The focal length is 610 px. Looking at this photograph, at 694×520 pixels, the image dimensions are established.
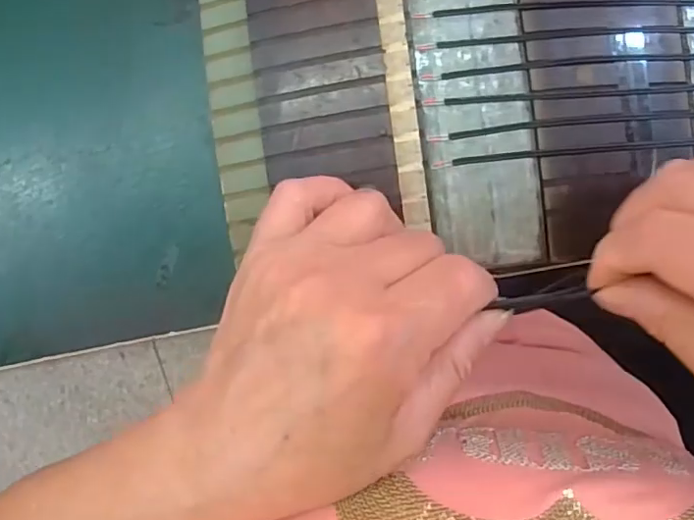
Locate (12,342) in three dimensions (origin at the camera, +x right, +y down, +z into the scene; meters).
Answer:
(-0.187, 0.039, 0.295)

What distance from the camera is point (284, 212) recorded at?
0.667 feet

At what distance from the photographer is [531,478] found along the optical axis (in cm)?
19.3

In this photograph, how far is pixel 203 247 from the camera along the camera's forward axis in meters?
0.265

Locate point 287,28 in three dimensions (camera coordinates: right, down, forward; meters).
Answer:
(-0.027, -0.093, 0.232)

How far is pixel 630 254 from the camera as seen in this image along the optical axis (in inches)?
6.65

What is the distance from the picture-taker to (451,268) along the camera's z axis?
0.184m

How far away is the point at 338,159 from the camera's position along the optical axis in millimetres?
240

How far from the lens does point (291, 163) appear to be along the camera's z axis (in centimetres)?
24.3

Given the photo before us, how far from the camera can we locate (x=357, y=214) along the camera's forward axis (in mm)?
203

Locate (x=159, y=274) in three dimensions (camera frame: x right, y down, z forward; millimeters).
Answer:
(-87, 5, 271)

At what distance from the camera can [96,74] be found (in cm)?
26.0

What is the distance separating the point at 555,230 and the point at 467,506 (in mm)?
115
